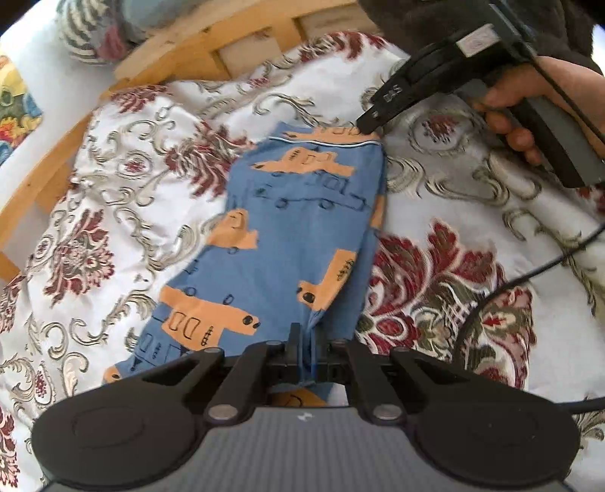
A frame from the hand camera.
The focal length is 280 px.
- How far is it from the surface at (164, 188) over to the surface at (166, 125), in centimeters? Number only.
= 11.8
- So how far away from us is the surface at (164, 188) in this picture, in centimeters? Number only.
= 34.8
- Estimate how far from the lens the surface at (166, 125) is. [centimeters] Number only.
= 36.8
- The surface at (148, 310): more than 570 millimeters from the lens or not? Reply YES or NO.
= NO
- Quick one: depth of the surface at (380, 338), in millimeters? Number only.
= 162
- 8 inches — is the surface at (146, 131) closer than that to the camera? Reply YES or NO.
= NO
